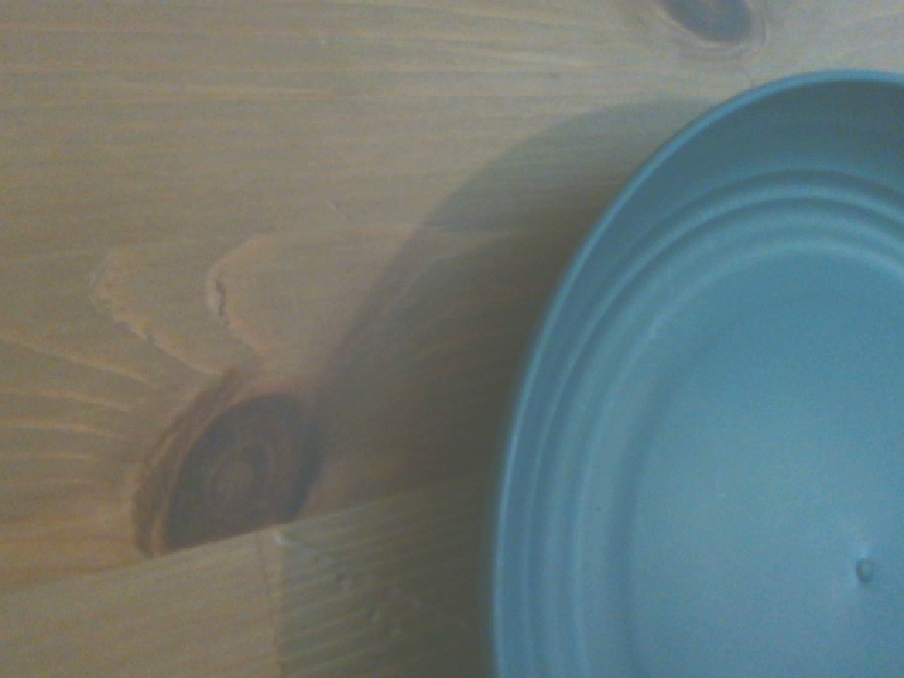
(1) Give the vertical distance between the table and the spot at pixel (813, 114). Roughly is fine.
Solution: approx. 23mm
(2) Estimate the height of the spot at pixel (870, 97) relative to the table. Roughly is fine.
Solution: approx. 28mm
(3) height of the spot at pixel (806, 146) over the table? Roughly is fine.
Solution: approx. 17mm
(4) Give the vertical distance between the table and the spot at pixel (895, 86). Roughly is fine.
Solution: approx. 31mm
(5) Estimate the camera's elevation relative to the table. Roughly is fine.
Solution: approx. 136mm
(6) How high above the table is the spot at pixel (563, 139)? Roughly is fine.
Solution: approx. 0mm
